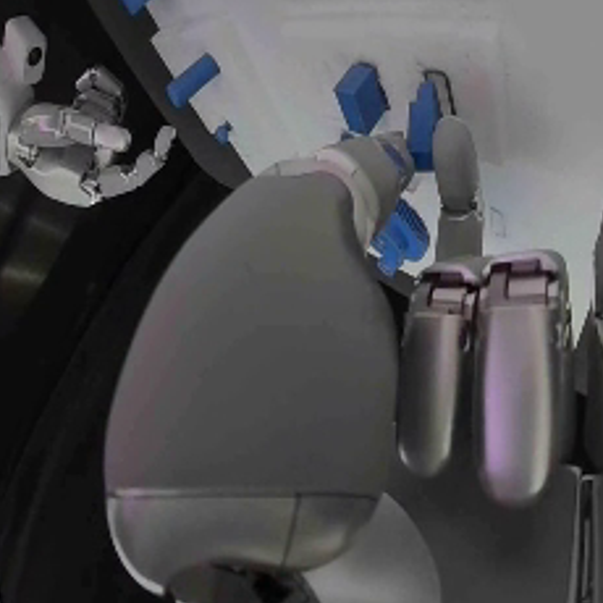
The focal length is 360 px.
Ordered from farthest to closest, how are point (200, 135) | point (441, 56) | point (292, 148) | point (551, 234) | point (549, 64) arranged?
point (200, 135)
point (292, 148)
point (551, 234)
point (441, 56)
point (549, 64)

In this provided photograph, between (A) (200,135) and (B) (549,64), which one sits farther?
(A) (200,135)

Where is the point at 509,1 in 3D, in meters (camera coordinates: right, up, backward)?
(0.062, 0.075, -0.079)

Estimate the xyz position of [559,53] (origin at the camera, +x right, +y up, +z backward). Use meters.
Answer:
(0.081, 0.063, -0.079)

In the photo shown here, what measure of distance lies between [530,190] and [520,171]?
0.01 metres

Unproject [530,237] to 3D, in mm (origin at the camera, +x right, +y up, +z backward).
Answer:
(119, 24, -157)

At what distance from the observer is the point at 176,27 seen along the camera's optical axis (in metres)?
0.27

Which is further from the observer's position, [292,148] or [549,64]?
[292,148]

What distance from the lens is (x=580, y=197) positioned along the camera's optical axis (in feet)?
0.38

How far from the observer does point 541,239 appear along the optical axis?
15.3 cm

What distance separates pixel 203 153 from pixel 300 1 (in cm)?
47.1

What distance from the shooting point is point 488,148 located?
0.12 metres

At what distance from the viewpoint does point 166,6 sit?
0.26 m

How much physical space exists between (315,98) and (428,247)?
0.11 m

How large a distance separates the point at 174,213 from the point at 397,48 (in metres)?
1.04

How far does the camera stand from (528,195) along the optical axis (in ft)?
0.45

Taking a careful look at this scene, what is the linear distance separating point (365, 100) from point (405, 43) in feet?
0.10

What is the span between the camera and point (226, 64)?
0.24 meters

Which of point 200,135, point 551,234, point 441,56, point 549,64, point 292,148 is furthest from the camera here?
point 200,135

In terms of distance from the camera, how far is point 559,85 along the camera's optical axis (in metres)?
0.09

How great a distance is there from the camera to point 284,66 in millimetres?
199

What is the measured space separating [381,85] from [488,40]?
0.194 ft

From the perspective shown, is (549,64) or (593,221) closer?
(549,64)
